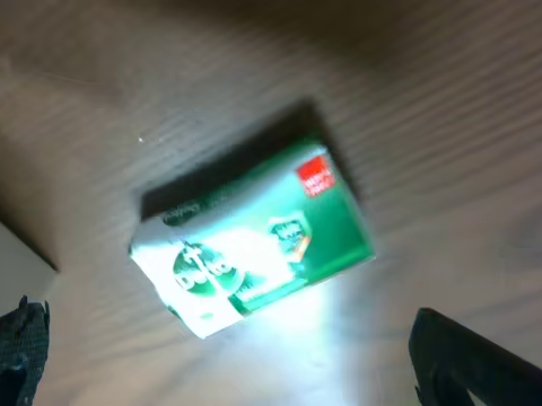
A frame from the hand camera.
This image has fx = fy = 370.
### The gripper needs to line up with the green soap box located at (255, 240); what side-to-side move does that take, in centimetres? Round it.
right: 1

### How far must you still advance to be level with the green soap box, in centimetres? Round it.
5

